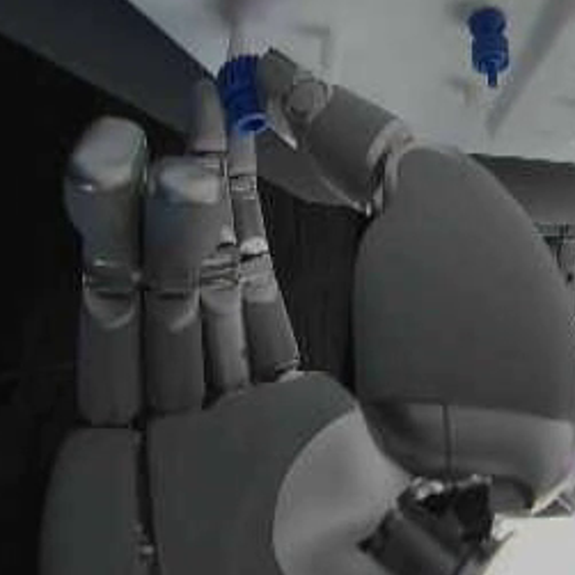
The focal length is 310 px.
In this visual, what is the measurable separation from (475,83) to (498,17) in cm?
5.1

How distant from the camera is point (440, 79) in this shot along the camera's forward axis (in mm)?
121

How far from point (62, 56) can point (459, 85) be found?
24.8cm

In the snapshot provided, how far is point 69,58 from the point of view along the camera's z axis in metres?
0.156

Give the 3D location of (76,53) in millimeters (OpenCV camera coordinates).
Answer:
(-142, -113, 149)

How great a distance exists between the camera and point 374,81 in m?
0.137

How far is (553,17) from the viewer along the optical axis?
60mm

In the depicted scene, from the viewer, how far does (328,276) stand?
7.907 feet

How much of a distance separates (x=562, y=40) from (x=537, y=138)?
10.9 cm

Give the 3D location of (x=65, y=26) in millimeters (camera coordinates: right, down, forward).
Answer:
(-130, -109, 121)

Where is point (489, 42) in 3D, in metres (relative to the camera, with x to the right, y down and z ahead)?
(0.068, -0.062, 0.074)

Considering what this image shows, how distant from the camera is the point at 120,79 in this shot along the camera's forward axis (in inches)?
7.18

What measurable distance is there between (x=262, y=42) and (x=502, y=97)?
123 mm

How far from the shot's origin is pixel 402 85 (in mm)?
136

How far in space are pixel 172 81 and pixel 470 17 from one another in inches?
7.30

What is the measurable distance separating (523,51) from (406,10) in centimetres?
5.3

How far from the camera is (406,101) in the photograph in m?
0.152

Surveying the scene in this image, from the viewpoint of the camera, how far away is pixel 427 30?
0.092 metres
